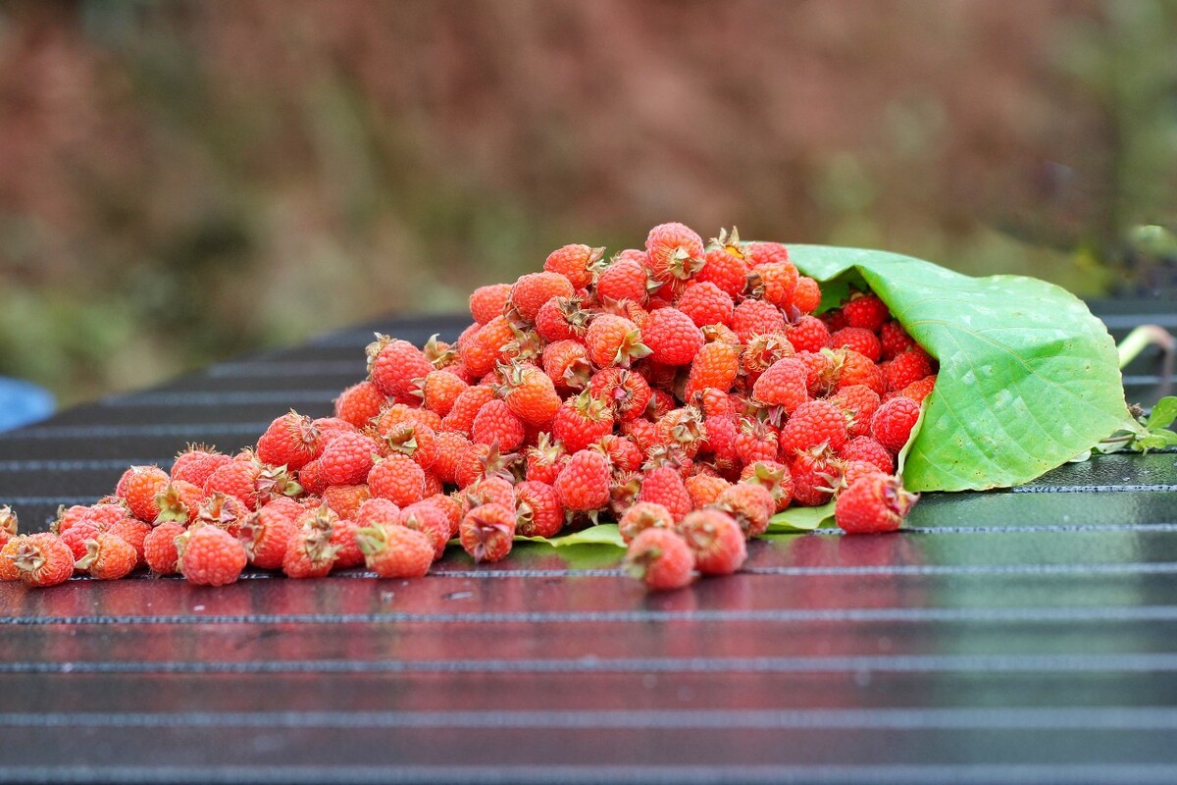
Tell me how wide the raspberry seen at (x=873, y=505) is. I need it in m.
0.013
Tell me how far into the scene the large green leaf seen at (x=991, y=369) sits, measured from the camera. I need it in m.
0.484
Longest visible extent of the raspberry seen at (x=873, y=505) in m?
0.019
